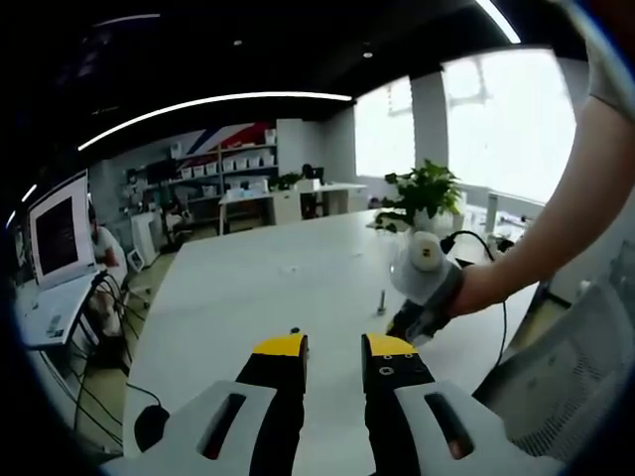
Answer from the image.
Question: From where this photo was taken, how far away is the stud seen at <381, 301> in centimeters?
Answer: The distance between the lens and the stud seen at <381, 301> is 44 cm.

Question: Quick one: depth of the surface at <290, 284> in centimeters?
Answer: The estimated depth of the surface at <290, 284> from the camera is 58 cm.

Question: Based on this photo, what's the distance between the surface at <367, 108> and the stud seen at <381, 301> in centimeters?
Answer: Going straight from the surface at <367, 108> to the stud seen at <381, 301> covers 447 cm.

